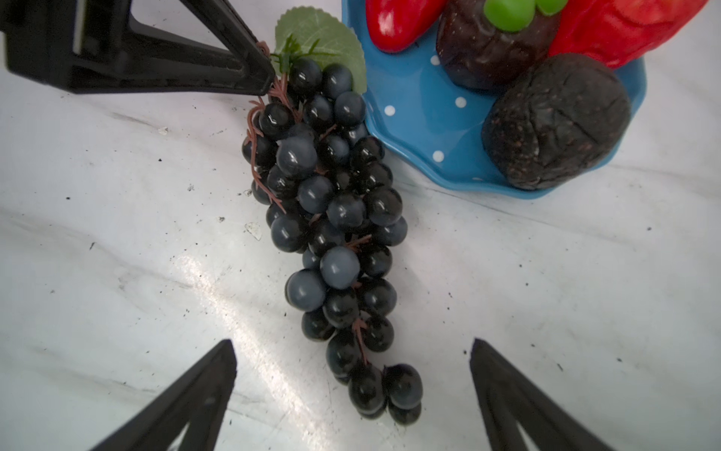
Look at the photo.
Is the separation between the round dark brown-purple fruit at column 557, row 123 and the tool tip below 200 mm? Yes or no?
Yes
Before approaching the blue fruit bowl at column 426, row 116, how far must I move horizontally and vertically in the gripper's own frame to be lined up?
49 mm right, then 68 mm up
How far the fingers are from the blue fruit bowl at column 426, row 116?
144 mm
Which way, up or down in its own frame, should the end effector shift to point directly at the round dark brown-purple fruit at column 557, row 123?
Up
